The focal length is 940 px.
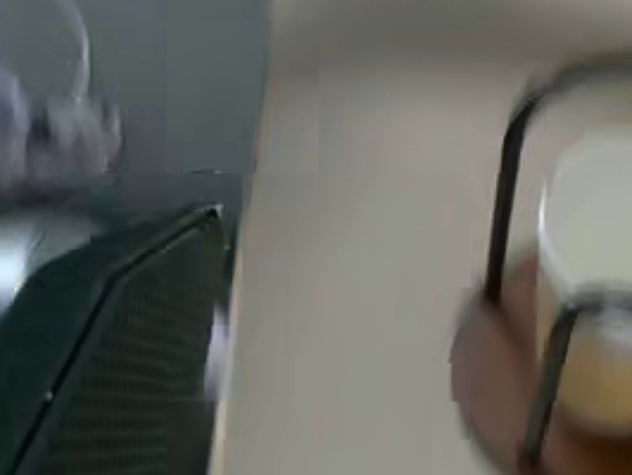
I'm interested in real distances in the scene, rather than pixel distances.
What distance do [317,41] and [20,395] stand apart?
38.4 cm

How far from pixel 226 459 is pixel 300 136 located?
0.467 ft

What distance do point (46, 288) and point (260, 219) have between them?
303 millimetres

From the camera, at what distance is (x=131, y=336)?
81 millimetres

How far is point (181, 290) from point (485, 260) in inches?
11.08

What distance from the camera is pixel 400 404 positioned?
33.4 cm

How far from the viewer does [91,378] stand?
2.86 inches

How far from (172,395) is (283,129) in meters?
0.326

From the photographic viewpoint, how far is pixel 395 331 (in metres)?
0.350

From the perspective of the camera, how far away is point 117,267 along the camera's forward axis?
0.083 metres

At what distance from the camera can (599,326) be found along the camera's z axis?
0.844ft

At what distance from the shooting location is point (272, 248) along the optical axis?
14.81 inches

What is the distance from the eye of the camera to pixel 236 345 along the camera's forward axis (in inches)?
13.90

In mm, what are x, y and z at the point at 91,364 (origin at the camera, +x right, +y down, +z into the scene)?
(-16, 9, 73)

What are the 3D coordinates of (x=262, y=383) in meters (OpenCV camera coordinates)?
(-0.018, 0.051, 0.344)

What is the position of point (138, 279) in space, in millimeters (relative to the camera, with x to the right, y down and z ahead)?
(-15, 3, 83)

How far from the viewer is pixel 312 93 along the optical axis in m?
0.421
